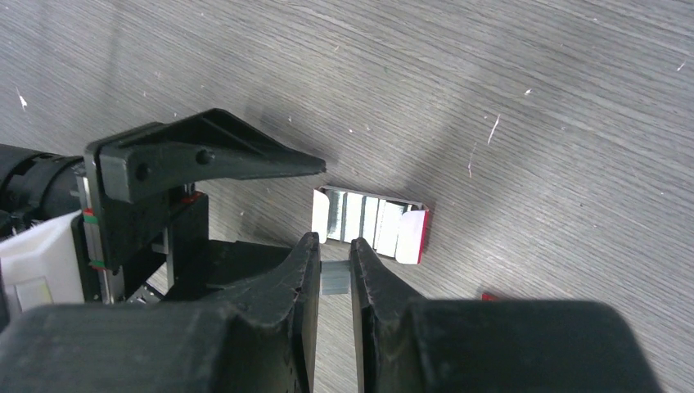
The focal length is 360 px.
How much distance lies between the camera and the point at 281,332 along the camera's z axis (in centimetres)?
5.0

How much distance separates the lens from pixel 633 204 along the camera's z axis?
18.1 centimetres

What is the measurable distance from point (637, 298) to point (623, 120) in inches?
3.82

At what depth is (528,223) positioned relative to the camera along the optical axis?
0.202 meters

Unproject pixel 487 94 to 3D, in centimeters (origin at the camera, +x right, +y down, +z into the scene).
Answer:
(8.0, -5.9, 19.4)

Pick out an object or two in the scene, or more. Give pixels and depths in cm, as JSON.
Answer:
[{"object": "thin grey strip", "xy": [334, 279], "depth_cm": 15.2}]

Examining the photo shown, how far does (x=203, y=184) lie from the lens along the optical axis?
0.940 ft

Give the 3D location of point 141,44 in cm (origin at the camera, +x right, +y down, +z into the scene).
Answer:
(-15.8, -12.2, 27.5)

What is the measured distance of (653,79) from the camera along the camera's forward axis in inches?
6.54

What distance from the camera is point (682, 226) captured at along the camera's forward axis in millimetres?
176

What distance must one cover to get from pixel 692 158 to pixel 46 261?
0.944 ft

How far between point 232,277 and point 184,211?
5.1 centimetres

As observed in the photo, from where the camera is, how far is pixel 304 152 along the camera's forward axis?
0.245m

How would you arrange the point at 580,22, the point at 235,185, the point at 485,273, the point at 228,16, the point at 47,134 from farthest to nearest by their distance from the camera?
the point at 47,134
the point at 235,185
the point at 228,16
the point at 485,273
the point at 580,22

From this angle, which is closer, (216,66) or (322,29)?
(322,29)

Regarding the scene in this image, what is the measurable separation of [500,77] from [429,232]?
9.9 centimetres

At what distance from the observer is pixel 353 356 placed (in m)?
0.273
